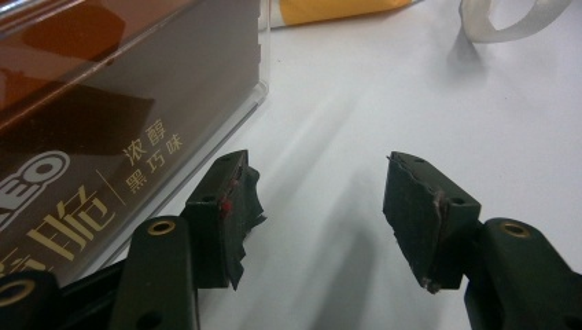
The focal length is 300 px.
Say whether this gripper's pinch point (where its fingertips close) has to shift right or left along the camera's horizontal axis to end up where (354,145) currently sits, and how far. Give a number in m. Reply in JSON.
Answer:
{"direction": "right", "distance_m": 0.020}

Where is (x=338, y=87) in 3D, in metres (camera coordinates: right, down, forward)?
(0.026, -0.043, 0.163)

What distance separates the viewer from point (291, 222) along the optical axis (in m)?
0.12

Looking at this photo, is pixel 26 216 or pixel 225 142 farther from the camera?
pixel 225 142

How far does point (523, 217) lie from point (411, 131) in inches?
2.37

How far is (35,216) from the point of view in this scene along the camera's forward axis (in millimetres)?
71

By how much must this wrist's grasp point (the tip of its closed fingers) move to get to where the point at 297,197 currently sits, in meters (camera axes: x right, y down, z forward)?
(-0.007, 0.011, 0.013)

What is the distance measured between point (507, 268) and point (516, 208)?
0.10 meters

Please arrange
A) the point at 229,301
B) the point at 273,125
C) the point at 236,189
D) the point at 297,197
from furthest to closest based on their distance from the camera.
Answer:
the point at 273,125, the point at 297,197, the point at 229,301, the point at 236,189

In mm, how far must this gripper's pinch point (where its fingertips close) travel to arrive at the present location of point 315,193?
17

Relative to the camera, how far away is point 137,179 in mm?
98

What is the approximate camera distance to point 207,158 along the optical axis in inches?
5.17

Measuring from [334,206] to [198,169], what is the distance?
0.06 metres

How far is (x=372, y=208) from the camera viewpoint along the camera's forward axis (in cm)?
12.4

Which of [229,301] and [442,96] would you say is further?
[442,96]

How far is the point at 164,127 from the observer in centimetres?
9.9

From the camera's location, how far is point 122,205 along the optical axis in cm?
9.7

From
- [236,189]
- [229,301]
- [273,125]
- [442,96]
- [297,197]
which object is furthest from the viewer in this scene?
[442,96]

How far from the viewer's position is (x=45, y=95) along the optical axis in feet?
0.20

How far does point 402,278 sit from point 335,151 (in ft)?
0.20

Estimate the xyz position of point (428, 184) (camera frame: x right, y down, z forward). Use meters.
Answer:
(0.034, 0.005, 0.074)

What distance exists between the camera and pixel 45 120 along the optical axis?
0.210ft

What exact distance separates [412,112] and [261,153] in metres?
0.08

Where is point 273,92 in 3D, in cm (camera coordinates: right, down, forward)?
(-0.9, -3.8, 15.7)

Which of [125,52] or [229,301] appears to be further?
[229,301]

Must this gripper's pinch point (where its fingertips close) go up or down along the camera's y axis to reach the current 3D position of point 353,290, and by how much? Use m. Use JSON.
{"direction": "down", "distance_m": 0.042}

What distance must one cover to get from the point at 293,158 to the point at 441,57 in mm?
124
